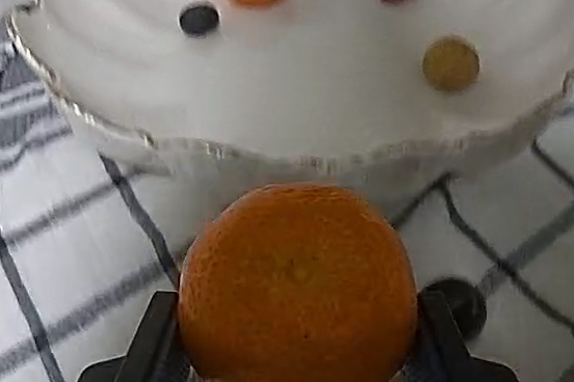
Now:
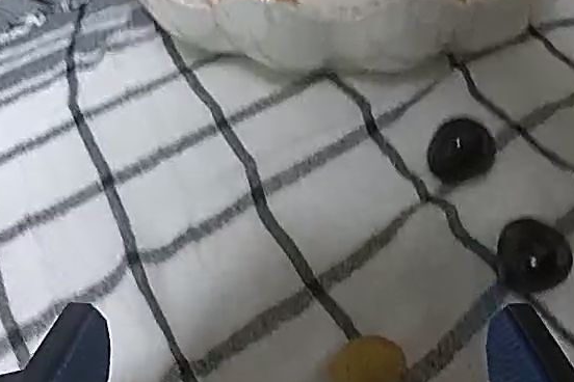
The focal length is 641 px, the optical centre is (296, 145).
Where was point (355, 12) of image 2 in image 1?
[331, 167]
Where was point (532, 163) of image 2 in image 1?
[522, 314]
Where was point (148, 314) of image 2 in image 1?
out of view
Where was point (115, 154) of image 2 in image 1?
[46, 301]
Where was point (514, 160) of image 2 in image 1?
[502, 311]
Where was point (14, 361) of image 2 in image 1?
out of view
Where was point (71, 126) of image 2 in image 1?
out of view
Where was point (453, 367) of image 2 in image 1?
out of view
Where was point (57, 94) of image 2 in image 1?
out of view
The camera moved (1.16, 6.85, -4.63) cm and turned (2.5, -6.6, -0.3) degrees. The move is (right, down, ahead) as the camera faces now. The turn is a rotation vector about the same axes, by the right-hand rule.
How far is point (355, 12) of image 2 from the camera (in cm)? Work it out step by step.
In image 1: (331, 167)
Lens distortion: small
Corrected for the turn = (331, 167) rotated by (-2.5, 6.6, 0.3) degrees = (406, 196)
Disparity in y = 196 − 12 = 184 px
Pixels from centre = 196 − 145 = 51 px
Depth = (focal length × move down − pixels from centre × move ahead) ÷ disparity = (641 × 6.85 − 51 × (-4.63)) ÷ 184 = (4390.85 − (-236.13)) ÷ 184 = 4626.98 ÷ 184 = 25.1 cm
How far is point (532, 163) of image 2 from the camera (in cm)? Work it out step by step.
In image 1: (522, 314)
Lens distortion: too large to triangulate
Depth by eye ≈ 26.1 cm
